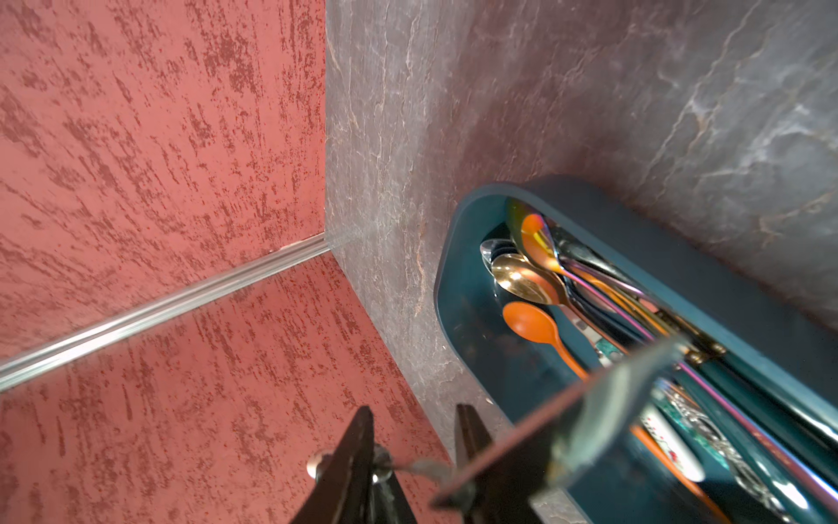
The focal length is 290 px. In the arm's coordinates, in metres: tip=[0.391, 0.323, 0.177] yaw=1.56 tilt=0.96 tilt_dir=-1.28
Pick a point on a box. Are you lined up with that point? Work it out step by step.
Box: at (458, 254)
Spot straight below the gripper: (645, 234)
Error right in the image ≈ -0.087 m
Error up in the image ≈ -0.044 m
Image right, in the arm's axes = (cos(yaw), sin(yaw)) = (cos(1.56), sin(1.56)) = (0.011, 1.000)
Image up, in the arm's axes = (-sin(yaw), cos(yaw)) = (-1.000, 0.011)
Move = error right · image right + error up · image up = -0.087 · (0.011, 1.000) + (-0.044) · (-1.000, 0.011) = (0.043, -0.087) m
Target = tip + move = (0.391, 0.323) + (0.043, -0.087) = (0.434, 0.236) m
Distance to move = √(0.043² + (-0.087)²) = 0.097 m
Lined up (within 0.02 m)? 0.097 ≥ 0.02, so no
